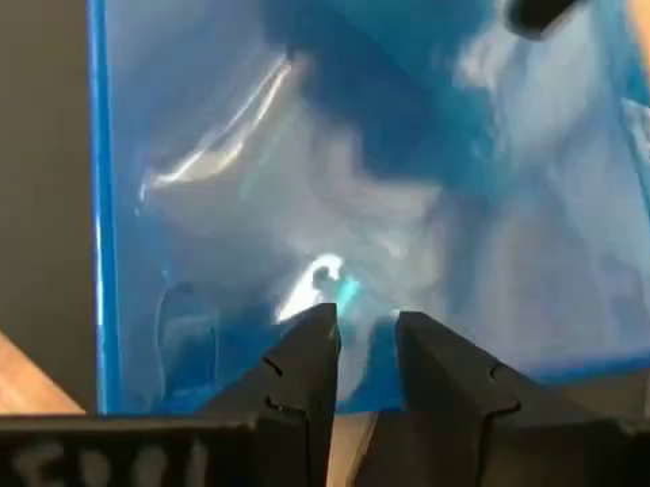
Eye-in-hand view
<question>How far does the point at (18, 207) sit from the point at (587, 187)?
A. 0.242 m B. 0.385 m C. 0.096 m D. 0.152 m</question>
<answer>D.</answer>
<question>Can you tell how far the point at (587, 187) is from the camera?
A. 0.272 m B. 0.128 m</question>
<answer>B.</answer>
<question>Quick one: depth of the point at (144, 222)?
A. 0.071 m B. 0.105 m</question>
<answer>B.</answer>
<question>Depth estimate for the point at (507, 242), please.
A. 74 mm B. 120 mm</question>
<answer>B.</answer>
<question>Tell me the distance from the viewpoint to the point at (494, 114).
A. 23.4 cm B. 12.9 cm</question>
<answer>B.</answer>
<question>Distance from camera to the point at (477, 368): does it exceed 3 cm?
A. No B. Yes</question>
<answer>B.</answer>
